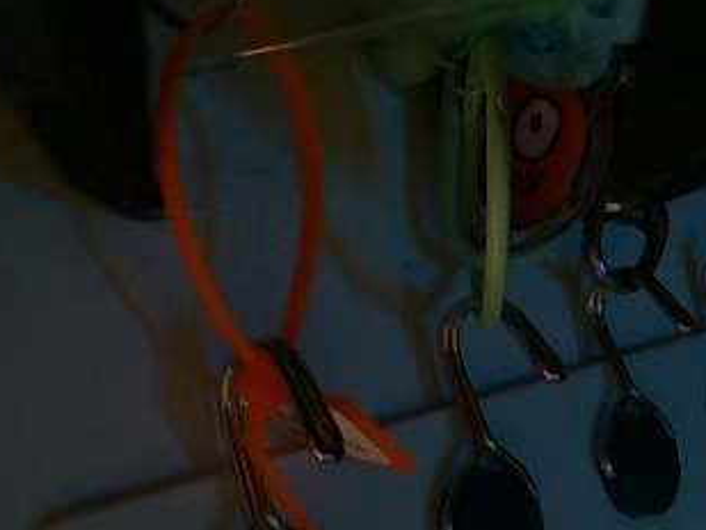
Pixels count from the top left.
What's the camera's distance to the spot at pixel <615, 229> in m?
0.170
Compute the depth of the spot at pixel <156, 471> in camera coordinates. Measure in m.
0.107
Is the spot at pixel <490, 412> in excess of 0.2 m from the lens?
Nope.
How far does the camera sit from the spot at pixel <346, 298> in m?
0.131
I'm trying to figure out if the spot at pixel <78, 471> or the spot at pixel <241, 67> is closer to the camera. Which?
spot at pixel <78, 471>
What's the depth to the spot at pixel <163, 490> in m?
0.106
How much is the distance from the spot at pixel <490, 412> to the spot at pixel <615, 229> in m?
0.048
